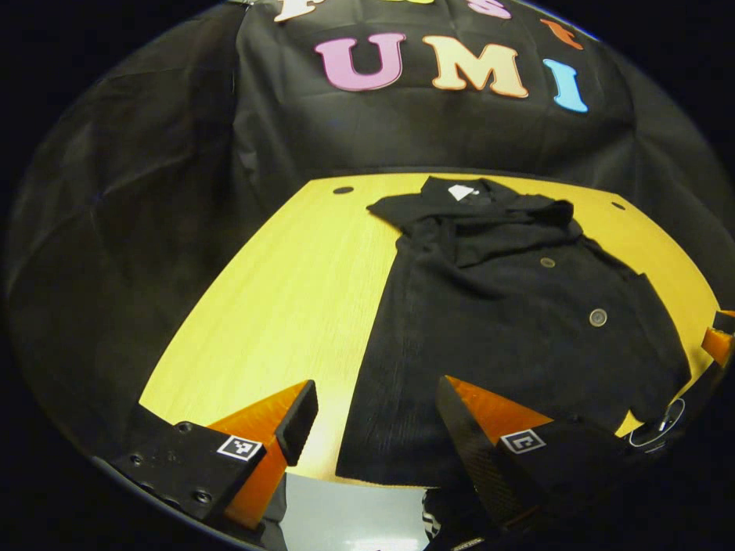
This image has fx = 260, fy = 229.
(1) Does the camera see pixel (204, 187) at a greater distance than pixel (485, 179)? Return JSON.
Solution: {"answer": true}
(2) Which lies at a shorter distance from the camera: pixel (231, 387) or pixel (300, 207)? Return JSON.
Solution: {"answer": "pixel (231, 387)"}
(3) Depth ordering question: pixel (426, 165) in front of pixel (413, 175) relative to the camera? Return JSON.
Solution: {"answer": false}
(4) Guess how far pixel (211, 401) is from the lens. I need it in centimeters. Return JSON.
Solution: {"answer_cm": 17.8}
